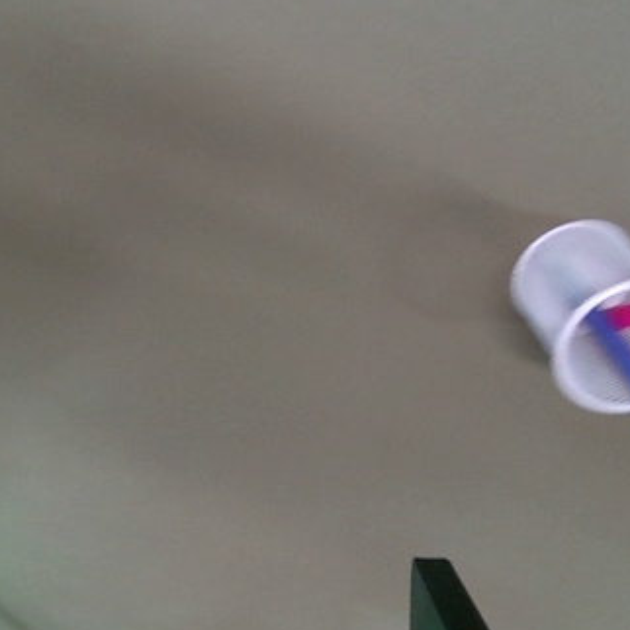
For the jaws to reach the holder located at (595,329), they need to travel 22 cm to the right, 1 cm up and 29 cm forward.
